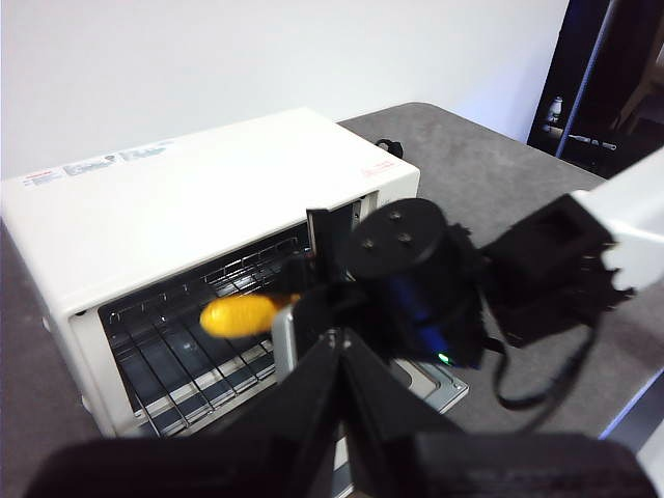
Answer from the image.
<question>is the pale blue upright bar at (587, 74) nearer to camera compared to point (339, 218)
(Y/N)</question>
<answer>N</answer>
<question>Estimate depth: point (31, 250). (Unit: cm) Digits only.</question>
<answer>35.3</answer>
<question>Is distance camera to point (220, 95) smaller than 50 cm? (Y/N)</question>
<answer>N</answer>
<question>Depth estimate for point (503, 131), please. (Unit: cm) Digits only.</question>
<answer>157.6</answer>
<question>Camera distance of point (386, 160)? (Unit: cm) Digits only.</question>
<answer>49.4</answer>
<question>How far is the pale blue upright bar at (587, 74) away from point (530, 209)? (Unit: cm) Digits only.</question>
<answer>103.3</answer>
